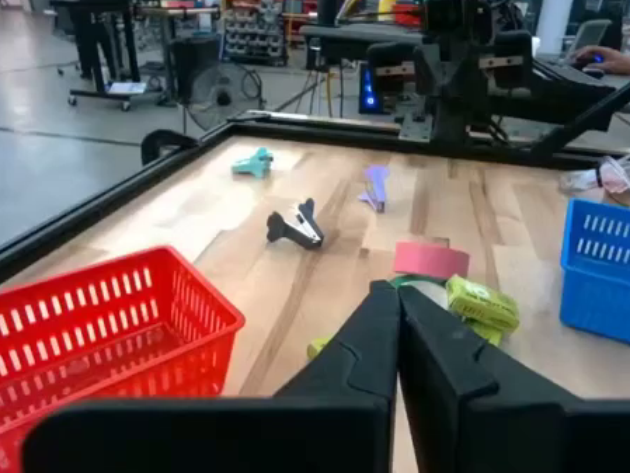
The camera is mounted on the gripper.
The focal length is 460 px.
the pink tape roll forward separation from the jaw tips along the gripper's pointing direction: 221 mm.
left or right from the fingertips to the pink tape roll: Right.
